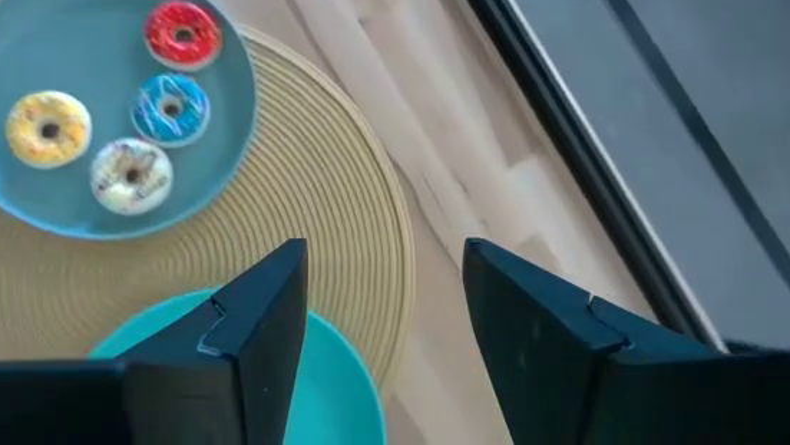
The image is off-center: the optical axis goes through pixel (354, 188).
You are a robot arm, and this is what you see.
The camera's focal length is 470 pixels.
<question>What is the vector from the point where the gripper's fingertips close together to the blue-iced donut? Camera axes: x right, y down, z forward. Unit: centimeters.</question>
<answer>(-13.2, -6.7, 20.5)</answer>
